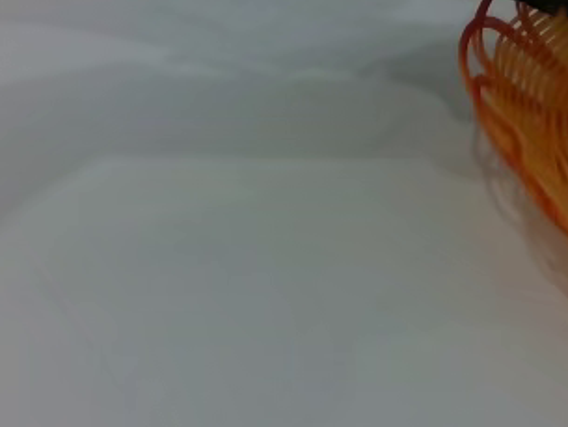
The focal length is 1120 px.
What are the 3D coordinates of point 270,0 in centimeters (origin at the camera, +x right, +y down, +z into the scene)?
(-0.7, -11.1, 58.8)

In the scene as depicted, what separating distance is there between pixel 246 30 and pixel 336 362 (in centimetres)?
23.7

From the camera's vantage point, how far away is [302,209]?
0.441 meters

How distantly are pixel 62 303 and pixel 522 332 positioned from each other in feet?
0.532

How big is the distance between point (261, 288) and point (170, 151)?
0.321 feet

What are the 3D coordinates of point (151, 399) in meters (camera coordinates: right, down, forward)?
(-0.043, 0.061, 0.367)

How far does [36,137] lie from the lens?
0.491 metres

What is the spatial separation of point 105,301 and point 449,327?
123mm

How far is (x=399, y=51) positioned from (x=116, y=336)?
21.9 centimetres

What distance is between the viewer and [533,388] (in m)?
0.363

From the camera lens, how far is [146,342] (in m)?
0.388

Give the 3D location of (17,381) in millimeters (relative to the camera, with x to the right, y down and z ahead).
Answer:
(-89, 56, 376)

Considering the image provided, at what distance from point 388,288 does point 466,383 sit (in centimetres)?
5.2

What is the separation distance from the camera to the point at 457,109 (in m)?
0.494

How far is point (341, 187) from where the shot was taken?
0.453 m

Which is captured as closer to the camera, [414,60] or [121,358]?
[121,358]

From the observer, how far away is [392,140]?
47.6 centimetres

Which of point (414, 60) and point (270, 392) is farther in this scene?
point (414, 60)

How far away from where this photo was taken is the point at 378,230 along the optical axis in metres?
0.430

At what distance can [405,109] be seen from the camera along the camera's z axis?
49.6 centimetres
